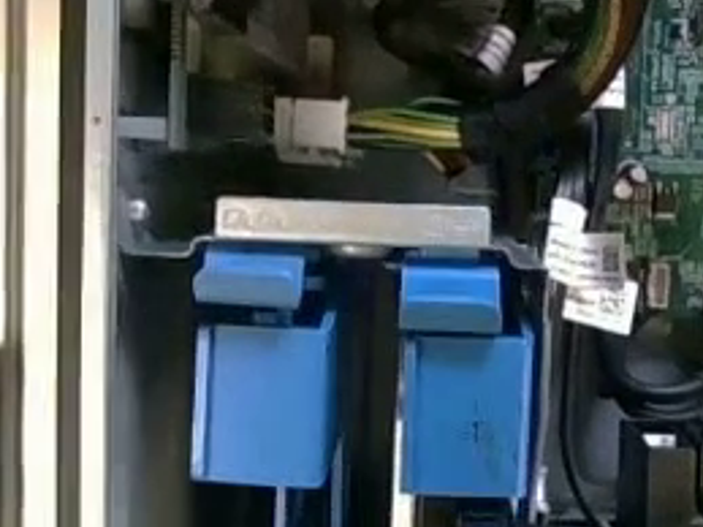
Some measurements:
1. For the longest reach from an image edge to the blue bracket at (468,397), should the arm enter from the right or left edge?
Left.
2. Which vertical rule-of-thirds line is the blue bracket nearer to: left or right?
Right.
